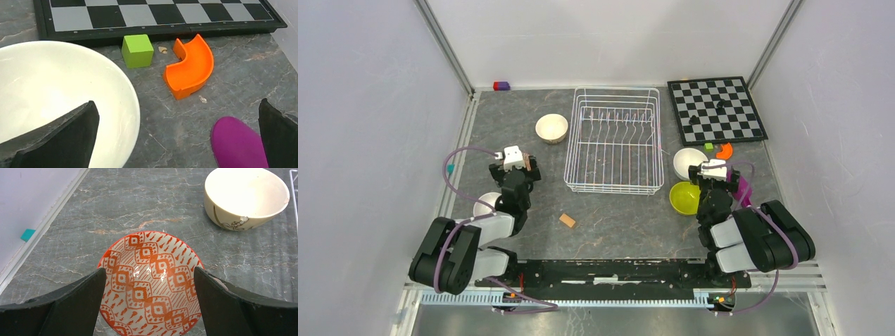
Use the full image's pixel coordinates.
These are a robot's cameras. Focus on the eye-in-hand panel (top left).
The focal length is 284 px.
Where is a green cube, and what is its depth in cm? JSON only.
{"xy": [138, 50], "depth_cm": 27.9}
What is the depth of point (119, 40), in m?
0.297
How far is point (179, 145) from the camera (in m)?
0.253
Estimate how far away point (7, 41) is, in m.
0.273
